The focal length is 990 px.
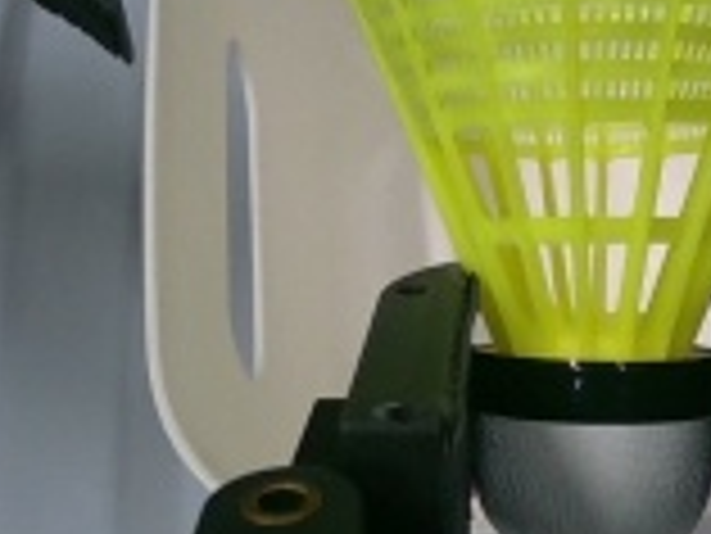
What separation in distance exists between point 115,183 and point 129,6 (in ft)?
0.250

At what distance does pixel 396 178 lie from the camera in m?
0.326

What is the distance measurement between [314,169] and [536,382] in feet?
0.635

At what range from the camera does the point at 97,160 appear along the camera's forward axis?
0.362m

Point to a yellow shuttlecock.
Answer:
[595, 70]

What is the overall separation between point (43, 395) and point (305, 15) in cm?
14.8

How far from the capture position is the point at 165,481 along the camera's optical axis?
308 millimetres

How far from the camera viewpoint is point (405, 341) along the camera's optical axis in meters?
0.086

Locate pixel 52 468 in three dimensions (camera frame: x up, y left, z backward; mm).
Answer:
(-62, 91, -316)

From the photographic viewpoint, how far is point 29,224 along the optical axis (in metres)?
0.355

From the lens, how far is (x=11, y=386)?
0.330 meters

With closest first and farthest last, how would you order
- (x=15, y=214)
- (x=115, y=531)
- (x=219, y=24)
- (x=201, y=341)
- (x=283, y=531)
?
(x=283, y=531), (x=201, y=341), (x=219, y=24), (x=115, y=531), (x=15, y=214)

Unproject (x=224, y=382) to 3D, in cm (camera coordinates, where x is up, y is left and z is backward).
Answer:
(-2.1, 2.3, -18.3)

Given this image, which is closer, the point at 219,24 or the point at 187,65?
the point at 187,65

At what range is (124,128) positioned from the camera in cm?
36.6

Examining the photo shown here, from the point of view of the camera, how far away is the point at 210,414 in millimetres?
171

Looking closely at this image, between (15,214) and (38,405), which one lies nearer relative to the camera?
(38,405)
